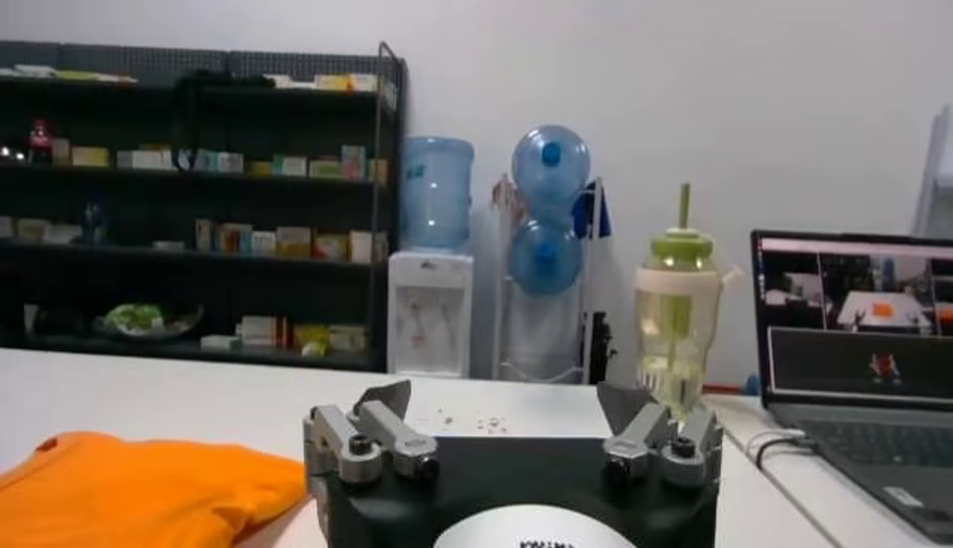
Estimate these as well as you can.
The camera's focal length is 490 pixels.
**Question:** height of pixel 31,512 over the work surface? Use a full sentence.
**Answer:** Pixel 31,512 is 1.6 cm above the work surface.

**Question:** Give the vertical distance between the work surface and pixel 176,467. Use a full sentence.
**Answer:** Relative to the work surface, the height of pixel 176,467 is 1.8 cm.

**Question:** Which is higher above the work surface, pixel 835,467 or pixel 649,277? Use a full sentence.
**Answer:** The one that's higher is pixel 649,277.

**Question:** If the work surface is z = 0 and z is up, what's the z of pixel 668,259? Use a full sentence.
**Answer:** Measured up from the work surface, pixel 668,259 is at 20.4 cm.

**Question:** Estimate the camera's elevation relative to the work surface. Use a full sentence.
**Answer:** The lens's height over the work surface is 25.8 cm.

